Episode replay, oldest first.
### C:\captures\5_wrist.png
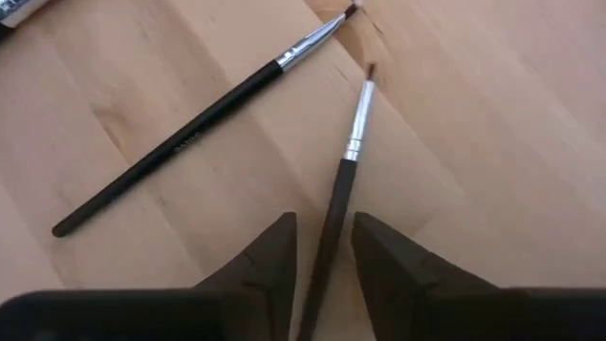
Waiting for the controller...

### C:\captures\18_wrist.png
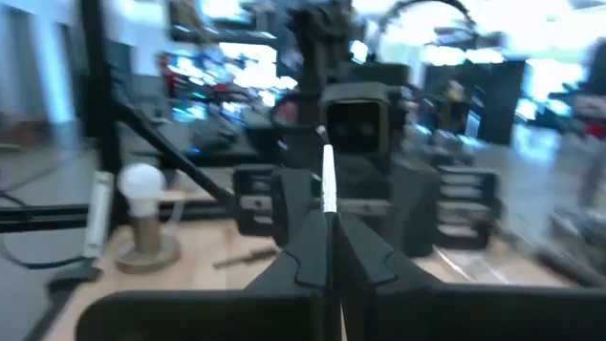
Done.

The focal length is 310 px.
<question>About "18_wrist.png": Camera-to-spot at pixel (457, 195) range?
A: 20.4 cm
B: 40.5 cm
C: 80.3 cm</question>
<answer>A</answer>
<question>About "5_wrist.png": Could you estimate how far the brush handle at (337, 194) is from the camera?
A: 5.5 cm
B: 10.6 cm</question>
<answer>B</answer>
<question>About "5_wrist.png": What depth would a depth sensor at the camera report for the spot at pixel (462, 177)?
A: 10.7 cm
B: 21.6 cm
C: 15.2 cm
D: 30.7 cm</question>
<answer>A</answer>
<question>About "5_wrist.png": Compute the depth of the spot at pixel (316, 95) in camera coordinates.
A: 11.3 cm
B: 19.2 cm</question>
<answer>A</answer>
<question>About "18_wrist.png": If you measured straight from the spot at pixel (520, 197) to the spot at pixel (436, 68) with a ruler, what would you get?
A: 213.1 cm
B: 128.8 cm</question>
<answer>A</answer>
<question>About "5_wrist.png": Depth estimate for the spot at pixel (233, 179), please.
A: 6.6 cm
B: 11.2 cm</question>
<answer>B</answer>
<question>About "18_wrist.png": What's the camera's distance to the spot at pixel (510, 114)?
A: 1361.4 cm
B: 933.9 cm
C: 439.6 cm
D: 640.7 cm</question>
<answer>C</answer>
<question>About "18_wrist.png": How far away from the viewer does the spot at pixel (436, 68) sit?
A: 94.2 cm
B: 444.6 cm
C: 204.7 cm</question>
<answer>B</answer>
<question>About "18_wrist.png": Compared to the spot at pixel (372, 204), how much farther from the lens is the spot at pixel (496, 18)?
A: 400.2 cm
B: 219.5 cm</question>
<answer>A</answer>
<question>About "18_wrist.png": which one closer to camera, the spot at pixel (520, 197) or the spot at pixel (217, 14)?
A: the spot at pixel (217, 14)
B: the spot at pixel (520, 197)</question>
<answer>B</answer>
